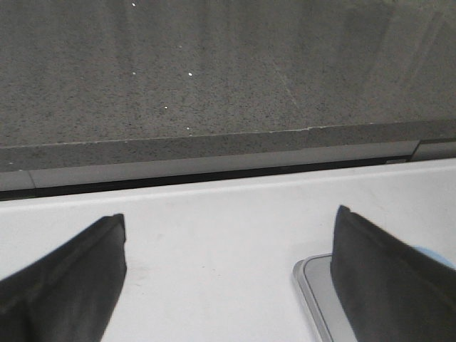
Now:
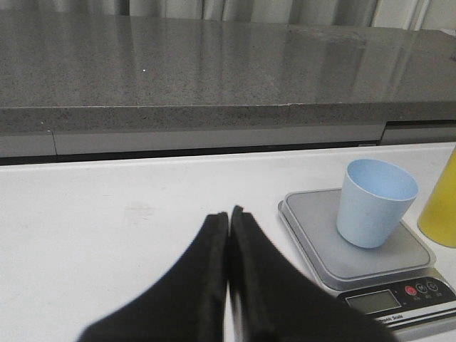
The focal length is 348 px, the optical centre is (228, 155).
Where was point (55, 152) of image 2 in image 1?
[34, 185]
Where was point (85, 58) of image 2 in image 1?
[64, 54]
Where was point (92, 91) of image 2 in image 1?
[70, 115]
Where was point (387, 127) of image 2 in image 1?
[422, 143]
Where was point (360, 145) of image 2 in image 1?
[388, 162]
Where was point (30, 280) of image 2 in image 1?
out of view
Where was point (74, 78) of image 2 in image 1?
[48, 92]
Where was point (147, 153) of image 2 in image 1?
[141, 182]
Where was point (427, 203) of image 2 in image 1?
out of view
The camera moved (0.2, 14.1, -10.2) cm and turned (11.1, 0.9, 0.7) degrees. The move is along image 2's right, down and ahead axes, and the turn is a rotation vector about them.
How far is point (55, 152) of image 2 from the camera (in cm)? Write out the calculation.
Same point in image 1: (34, 185)
Lens distortion: small
Without the rotation = (34, 185) rotated by (-11.1, -0.9, -0.7) degrees = (20, 258)
Disparity in y = 258 − 152 = 106 px
Pixels from centre = 258 − 155 = 103 px
Depth = (focal length × move down − pixels from centre × move ahead) ÷ disparity = (348 × 14.1 − 103 × (-10.2)) ÷ 106 = (4906.8 − (-1050.6)) ÷ 106 = 5957.4 ÷ 106 = 56.2 cm
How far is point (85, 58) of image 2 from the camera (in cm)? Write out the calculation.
Same point in image 1: (64, 54)
Lens distortion: small
Without the rotation = (64, 54) rotated by (-11.1, -0.9, -0.7) degrees = (62, 126)
Disparity in y = 126 − 58 = 68 px
Pixels from centre = 126 − 155 = -29 px
Depth = (focal length × move down − pixels from centre × move ahead) ÷ disparity = (348 × 14.1 − (-29) × (-10.2)) ÷ 68 = (4906.8 − 295.8) ÷ 68 = 4611 ÷ 68 = 67.8 cm
